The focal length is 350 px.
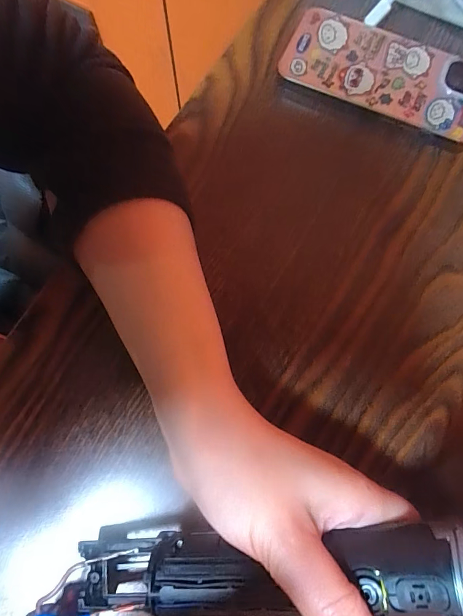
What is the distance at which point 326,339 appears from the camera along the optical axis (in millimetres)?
212

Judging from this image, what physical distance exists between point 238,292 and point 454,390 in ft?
0.464

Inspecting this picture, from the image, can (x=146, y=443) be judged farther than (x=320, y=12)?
No

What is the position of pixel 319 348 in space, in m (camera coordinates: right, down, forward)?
(0.053, 0.026, 0.210)

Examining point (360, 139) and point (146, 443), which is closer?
point (146, 443)

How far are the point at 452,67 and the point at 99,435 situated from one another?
1.092 feet

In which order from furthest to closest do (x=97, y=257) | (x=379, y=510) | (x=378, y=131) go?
(x=378, y=131)
(x=97, y=257)
(x=379, y=510)

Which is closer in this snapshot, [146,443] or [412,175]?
[146,443]

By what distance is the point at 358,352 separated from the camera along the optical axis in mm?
209

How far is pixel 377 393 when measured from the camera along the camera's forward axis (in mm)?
200

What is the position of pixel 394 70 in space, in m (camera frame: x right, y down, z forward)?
(0.112, -0.160, 0.258)

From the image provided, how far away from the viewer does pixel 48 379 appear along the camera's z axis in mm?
208

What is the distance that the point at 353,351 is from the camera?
0.209 m

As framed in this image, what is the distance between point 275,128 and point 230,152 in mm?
37

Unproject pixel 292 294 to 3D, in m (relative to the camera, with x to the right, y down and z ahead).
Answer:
(0.039, -0.007, 0.223)

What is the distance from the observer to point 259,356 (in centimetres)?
21.1

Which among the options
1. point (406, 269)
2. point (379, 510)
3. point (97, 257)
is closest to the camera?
point (379, 510)

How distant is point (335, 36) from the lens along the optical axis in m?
0.265

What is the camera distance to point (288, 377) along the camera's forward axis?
8.04 inches

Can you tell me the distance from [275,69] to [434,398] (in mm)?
241

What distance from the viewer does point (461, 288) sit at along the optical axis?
0.221m

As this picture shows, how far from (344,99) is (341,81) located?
0.010 metres
